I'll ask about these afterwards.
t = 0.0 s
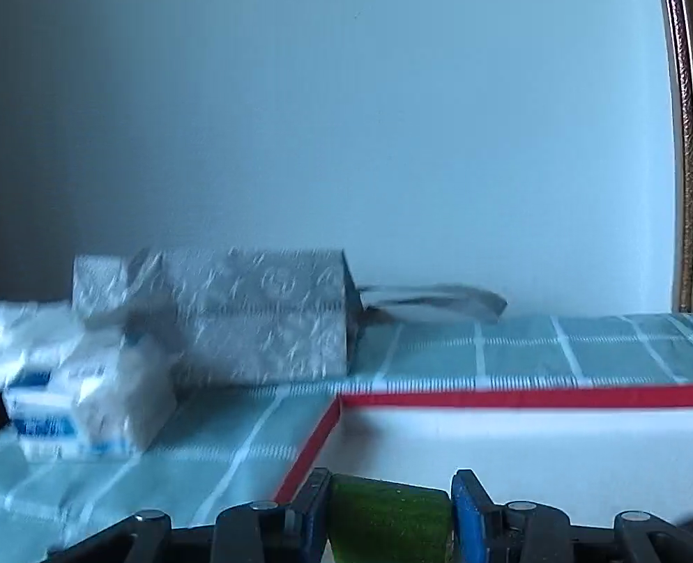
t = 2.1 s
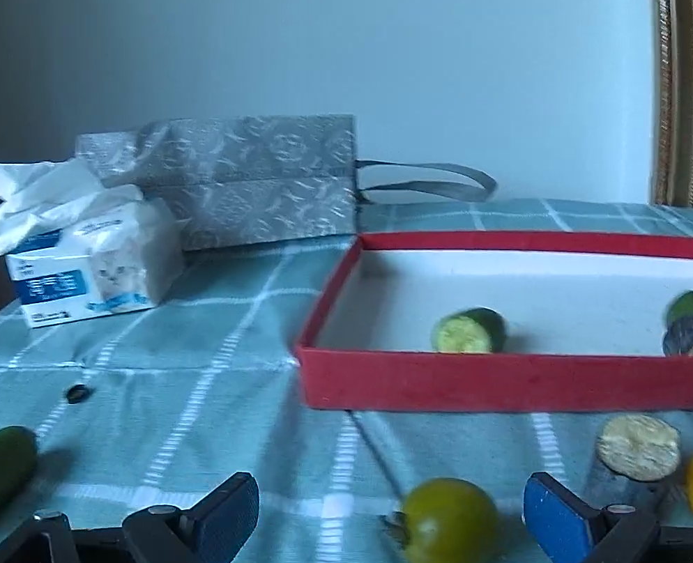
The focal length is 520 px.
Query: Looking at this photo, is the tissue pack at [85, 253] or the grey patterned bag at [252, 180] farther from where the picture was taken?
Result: The grey patterned bag
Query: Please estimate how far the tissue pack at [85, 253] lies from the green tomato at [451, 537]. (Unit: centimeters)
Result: 35 cm
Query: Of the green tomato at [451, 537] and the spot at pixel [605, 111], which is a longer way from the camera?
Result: The spot at pixel [605, 111]
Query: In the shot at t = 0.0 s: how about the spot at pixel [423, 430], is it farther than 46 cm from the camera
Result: No
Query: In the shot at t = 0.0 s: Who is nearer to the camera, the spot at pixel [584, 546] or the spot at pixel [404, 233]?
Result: The spot at pixel [584, 546]
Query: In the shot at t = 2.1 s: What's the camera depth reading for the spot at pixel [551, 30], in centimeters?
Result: 67 cm
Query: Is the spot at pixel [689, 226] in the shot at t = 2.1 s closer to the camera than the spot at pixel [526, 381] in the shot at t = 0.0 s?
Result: No
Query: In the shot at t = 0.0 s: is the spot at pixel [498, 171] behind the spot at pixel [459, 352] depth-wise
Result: Yes
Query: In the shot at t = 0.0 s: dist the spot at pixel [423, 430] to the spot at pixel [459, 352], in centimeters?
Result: 16 cm
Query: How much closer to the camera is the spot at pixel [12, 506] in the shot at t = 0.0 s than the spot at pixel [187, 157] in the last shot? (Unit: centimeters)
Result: 17 cm
